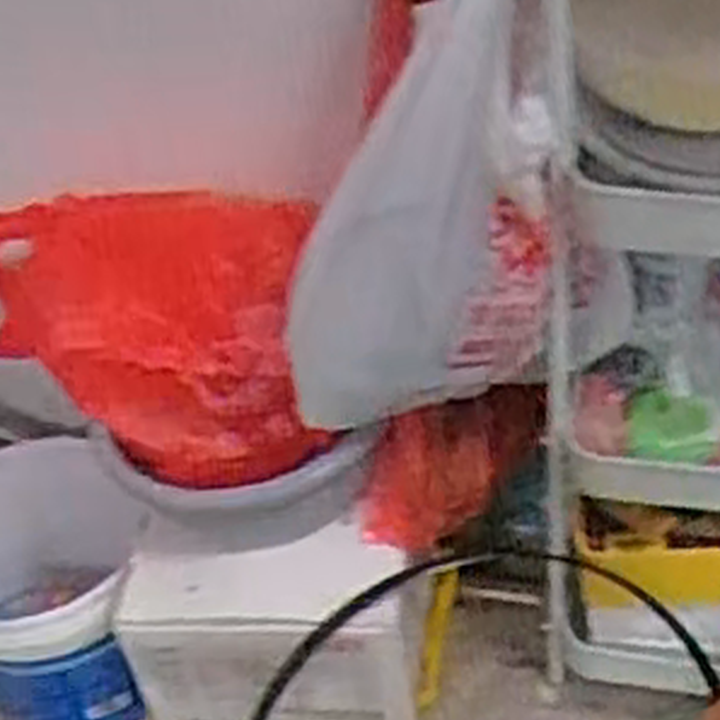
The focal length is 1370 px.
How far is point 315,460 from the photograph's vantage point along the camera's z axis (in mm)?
1208

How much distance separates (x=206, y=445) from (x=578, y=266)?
408 millimetres

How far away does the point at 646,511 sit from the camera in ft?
3.956

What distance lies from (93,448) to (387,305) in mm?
586

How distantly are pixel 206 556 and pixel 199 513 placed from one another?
0.094 m

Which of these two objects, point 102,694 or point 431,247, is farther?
point 102,694

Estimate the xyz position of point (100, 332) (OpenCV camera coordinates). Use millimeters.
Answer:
(-247, -26, 1341)

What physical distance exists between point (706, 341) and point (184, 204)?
0.525m

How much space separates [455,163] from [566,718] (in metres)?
0.698

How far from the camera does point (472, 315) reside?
1065 mm

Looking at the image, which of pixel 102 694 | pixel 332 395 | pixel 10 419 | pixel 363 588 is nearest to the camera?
pixel 332 395

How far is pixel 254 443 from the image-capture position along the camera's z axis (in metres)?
1.290

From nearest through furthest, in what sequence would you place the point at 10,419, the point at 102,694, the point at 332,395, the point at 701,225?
the point at 701,225, the point at 332,395, the point at 102,694, the point at 10,419

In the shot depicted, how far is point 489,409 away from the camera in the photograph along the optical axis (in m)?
1.274

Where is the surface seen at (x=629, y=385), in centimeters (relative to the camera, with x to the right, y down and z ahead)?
(24.7, 2.3, 124.2)

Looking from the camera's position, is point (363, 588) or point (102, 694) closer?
point (363, 588)

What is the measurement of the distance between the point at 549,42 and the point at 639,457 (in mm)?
410

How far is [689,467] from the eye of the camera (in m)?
1.174

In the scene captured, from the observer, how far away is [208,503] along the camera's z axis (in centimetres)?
122.5

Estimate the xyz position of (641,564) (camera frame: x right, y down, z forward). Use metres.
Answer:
(0.266, 0.193, 1.271)

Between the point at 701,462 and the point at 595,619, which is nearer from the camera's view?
the point at 701,462

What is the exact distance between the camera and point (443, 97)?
1.013m

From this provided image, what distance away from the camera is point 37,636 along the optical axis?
138.5 cm
